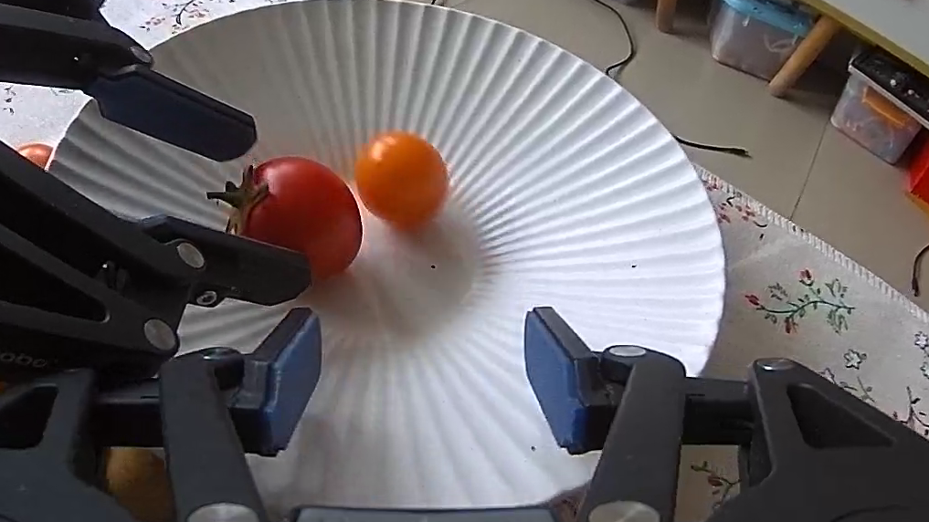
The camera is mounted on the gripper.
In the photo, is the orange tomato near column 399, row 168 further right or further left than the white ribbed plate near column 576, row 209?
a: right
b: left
b
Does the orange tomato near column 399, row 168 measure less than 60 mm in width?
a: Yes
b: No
a
